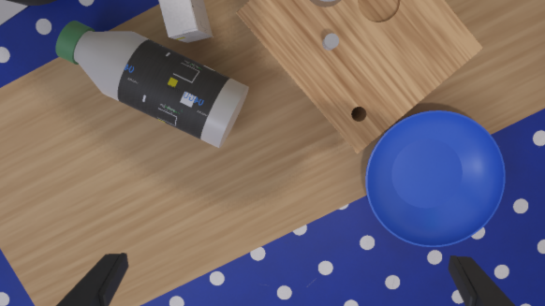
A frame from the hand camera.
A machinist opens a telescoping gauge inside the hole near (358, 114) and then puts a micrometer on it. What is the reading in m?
0.01

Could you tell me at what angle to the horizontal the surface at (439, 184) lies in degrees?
0

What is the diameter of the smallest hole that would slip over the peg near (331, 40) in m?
0.01

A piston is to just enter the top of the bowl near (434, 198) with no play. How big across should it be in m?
0.11

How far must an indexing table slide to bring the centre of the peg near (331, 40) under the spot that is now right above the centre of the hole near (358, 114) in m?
0.05

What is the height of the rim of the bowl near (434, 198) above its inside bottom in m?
0.02

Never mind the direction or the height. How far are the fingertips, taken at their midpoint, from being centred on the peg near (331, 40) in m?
0.08

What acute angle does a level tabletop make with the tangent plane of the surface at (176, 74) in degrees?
31

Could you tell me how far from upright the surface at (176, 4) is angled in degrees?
90

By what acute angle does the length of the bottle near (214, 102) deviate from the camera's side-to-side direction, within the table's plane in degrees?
25

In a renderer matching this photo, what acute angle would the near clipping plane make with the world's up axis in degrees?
80

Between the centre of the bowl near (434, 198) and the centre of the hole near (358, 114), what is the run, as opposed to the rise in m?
0.08

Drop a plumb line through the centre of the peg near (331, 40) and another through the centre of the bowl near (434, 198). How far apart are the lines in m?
0.13

